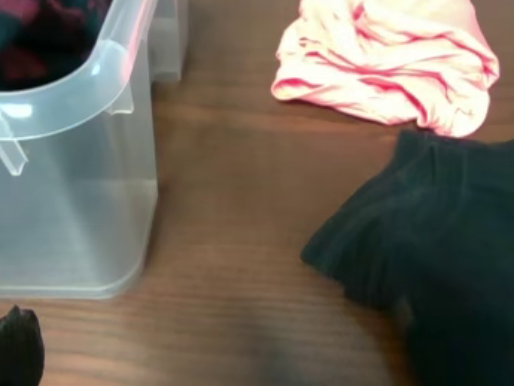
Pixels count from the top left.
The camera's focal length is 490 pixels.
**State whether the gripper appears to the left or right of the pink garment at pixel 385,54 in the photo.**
left

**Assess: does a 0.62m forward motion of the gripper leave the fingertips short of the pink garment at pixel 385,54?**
no

